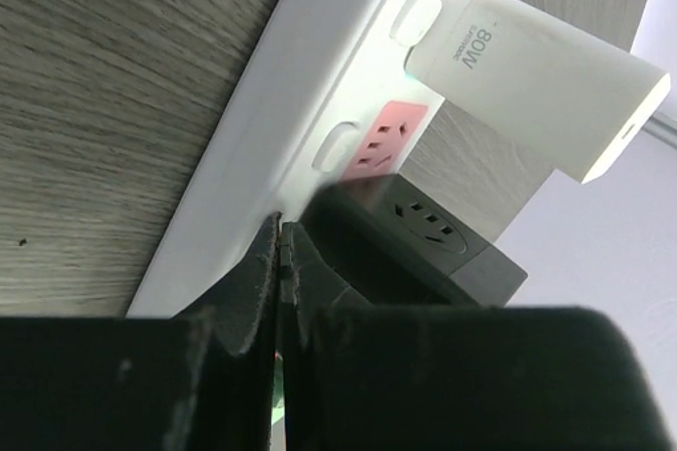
Could you tell me the width of the white charger? Use metres.
0.030 m.
The length of the white charger is what? Use metres.
0.056 m.
Distance of the white charger from the lens? Use metres.
0.126 m.
